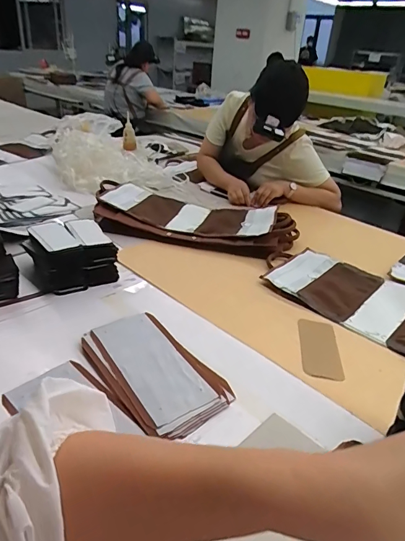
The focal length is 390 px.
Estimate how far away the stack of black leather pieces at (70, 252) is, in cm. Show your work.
Endpoints: (24, 248), (117, 248)
Physical size ≈ 21.6 cm
Size in pixels = 117 - 24 = 93 px
Distance = focal length · physical size / size in pixels = 390 · 21.6 / 93 = 90.6 cm
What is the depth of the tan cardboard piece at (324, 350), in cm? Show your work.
Endpoints: (318, 321), (324, 379)
Physical size ≈ 11.1 cm
Size in pixels = √((324 - 318)² + (379 - 321)²) = 58 px
Distance = focal length · physical size / size in pixels = 390 · 11.1 / 58 = 74.6 cm
